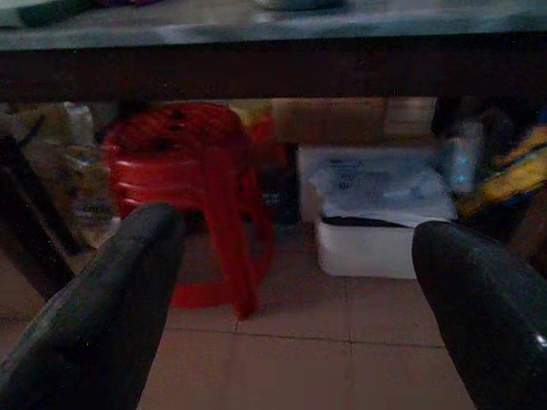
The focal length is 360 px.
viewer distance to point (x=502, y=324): 6 centimetres
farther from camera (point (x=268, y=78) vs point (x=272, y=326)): Point (x=272, y=326)
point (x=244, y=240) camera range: 79 centimetres
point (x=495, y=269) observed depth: 7 centimetres
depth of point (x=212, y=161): 68 centimetres
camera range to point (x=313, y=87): 43 centimetres
